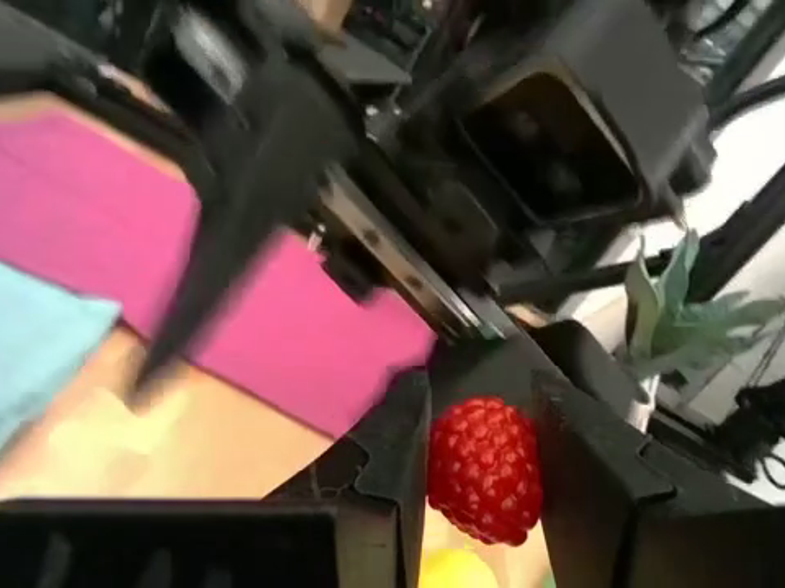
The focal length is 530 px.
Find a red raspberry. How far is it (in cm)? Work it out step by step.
Location: (486, 466)
Edge pixels: (484, 397), (484, 543)
Size in pixels = 543 - 397 = 146 px
Real size: about 2.4 cm
Depth = focal length * real size / size in pixels = 530 * 2.4 / 146 = 8.7 cm
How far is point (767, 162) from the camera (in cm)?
240.1
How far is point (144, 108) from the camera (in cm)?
60.0
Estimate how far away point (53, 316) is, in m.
0.310
